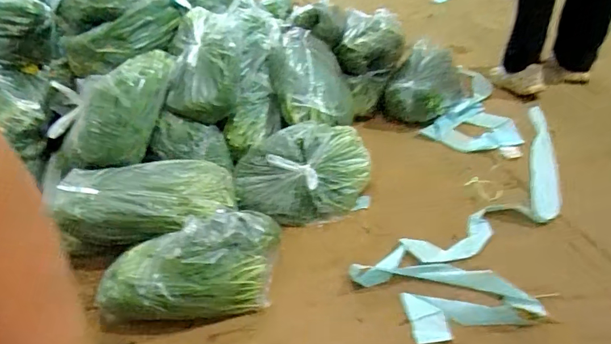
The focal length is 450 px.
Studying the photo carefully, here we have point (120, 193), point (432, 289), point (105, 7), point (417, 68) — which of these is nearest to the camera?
point (432, 289)

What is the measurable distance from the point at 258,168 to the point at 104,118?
0.427 metres

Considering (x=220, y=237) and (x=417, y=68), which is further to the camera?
(x=417, y=68)

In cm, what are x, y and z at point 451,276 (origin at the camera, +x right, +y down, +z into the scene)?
(33.6, 24.0, 102.8)

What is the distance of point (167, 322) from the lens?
3.268 ft

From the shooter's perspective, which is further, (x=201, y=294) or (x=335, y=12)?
(x=335, y=12)

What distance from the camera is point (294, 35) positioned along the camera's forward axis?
1514mm

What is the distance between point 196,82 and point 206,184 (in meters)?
0.350

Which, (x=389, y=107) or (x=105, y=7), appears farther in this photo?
(x=389, y=107)

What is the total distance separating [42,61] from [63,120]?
467 millimetres

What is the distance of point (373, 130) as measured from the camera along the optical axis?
1.557 m

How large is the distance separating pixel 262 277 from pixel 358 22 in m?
1.073

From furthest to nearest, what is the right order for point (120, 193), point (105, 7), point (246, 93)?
point (246, 93) > point (105, 7) > point (120, 193)

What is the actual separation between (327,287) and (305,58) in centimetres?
77.9

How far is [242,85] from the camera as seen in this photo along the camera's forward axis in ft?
4.696

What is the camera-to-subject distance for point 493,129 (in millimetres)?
1462

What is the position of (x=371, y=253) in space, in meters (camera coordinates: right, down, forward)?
(0.165, 0.203, 1.114)

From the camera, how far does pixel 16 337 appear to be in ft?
0.781

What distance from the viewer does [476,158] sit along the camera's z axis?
54.57 inches

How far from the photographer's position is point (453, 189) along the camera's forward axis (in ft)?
4.193

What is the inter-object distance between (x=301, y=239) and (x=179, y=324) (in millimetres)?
371

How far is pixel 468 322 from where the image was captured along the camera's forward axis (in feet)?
3.085

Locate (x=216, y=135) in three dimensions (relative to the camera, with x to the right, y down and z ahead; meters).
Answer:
(-0.259, -0.105, 1.304)
